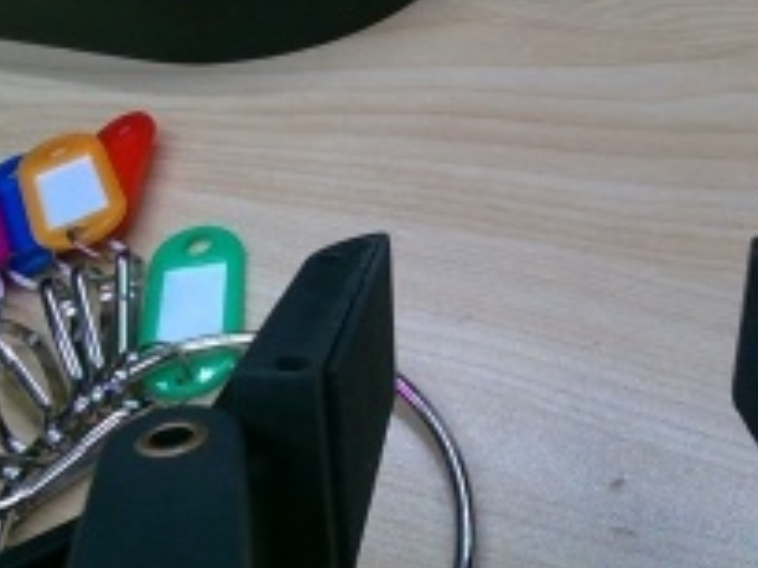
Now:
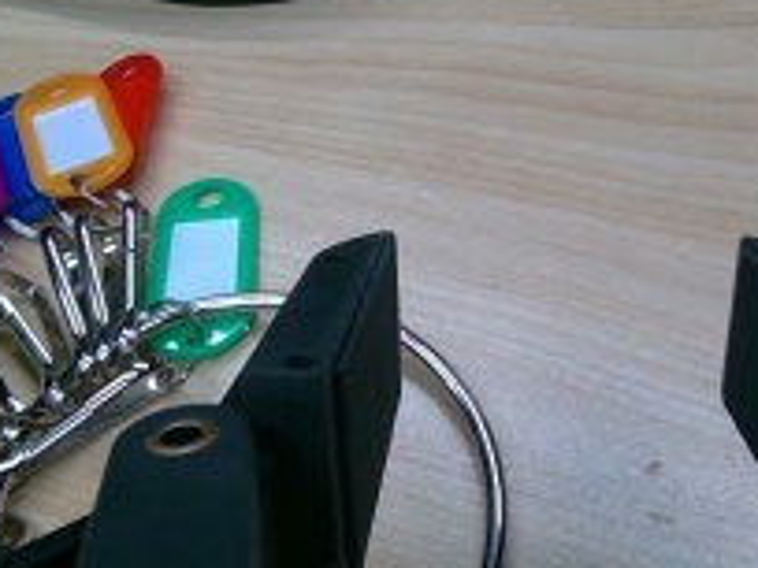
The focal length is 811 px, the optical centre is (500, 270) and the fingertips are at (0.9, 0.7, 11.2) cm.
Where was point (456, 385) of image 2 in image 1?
[428, 412]
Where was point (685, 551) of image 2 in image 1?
[647, 563]
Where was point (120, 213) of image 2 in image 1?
[114, 262]
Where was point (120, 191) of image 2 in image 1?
[115, 242]
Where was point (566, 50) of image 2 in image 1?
[536, 89]
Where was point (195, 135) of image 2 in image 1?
[185, 186]
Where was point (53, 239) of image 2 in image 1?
[52, 290]
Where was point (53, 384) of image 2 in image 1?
[52, 425]
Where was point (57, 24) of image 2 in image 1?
[58, 87]
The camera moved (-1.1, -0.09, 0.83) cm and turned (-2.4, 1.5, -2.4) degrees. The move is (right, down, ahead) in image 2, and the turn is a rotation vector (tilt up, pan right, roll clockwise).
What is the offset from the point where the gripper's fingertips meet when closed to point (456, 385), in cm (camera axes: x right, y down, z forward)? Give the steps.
In image 1: (428, 412)
Lens distortion: small
Without the rotation = (428, 412) rotated by (2.4, -1.5, 2.4) degrees = (402, 374)
Shift in x = 402 - 456 = -54 px
Pixels from centre = 402 - 500 = -98 px
Depth = (focal length · move right - pixels from centre · move ahead) / shift = (811 · (-1.1) - (-98) · 0.83) / (-54) = (-892.1 - (-81.34)) / (-54) = -810.76 / (-54) = 15.0 cm
Right of the camera = (x - centre x) · depth / focal length = (456 - 500) · 15.0 / 811 = -0.8 cm
Down from the camera = (y - centre y) · depth / focal length = (385 - 270) · 15.0 / 811 = 2.1 cm
From the fingertips = (right, down, depth) - fingertips = (-0.8, 2.1, 15.0) - (0.9, 0.7, 11.2) = (-1.7, 1.4, 3.8) cm
Between the fingers? no
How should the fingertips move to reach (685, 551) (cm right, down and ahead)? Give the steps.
In image 1: (647, 563)
Lens distortion: small
Without the rotation = (647, 563) rotated by (2.4, -1.5, 2.4) degrees = (612, 529)
Shift in x = 612 - 685 = -73 px
Pixels from centre = 612 - 500 = 112 px
Depth = (focal length · move right - pixels from centre · move ahead) / shift = (811 · (-1.1) - 112 · 0.83) / (-73) = (-892.1 - 92.96) / (-73) = -985.06 / (-73) = 13.5 cm
Right of the camera = (x - centre x) · depth / focal length = (685 - 500) · 13.5 / 811 = 3.1 cm
Down from the camera = (y - centre y) · depth / focal length = (551 - 270) · 13.5 / 811 = 4.7 cm
From the fingertips = (right, down, depth) - fingertips = (3.1, 4.7, 13.5) - (0.9, 0.7, 11.2) = (2.2, 4.0, 2.3) cm
Between the fingers? no
